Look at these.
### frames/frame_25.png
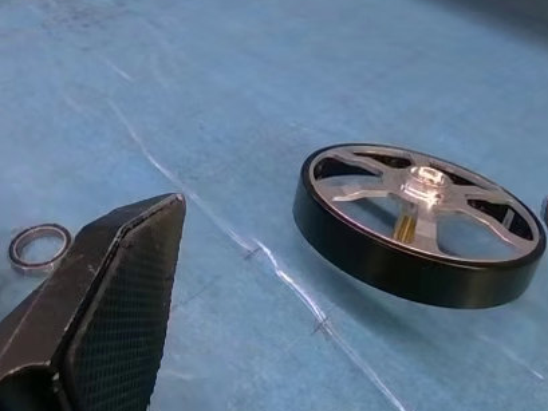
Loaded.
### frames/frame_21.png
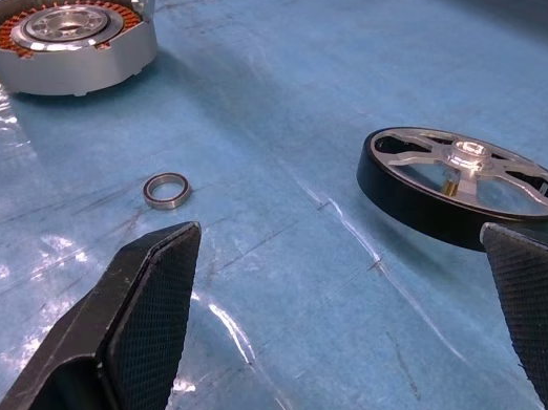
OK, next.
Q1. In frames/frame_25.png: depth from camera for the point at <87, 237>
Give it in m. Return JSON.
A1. {"result_m": 0.081}

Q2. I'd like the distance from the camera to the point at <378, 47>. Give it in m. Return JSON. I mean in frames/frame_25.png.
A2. {"result_m": 0.315}

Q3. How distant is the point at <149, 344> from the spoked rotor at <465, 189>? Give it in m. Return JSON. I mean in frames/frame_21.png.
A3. {"result_m": 0.129}

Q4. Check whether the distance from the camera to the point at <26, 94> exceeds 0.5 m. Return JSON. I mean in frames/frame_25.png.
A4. {"result": false}

